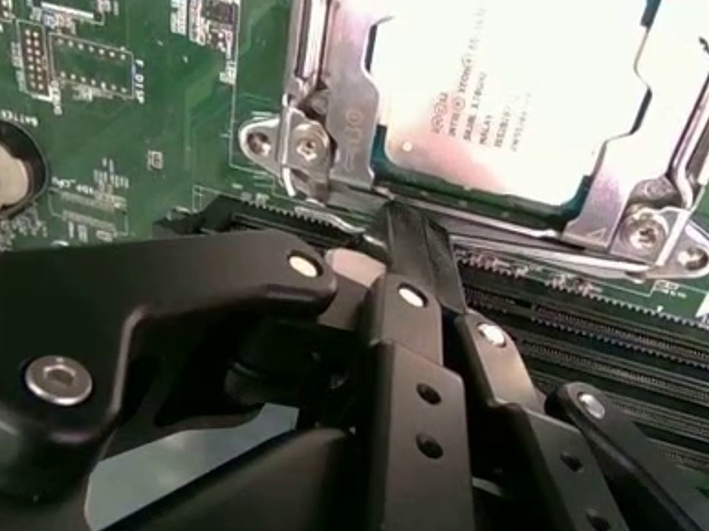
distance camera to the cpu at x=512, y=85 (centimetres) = 13.3
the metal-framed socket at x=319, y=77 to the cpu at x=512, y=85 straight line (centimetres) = 3.7
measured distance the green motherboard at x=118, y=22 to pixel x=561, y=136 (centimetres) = 9.5
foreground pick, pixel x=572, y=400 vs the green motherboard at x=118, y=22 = pixel x=572, y=400
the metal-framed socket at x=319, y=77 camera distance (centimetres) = 14.4
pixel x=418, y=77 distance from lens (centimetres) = 13.7
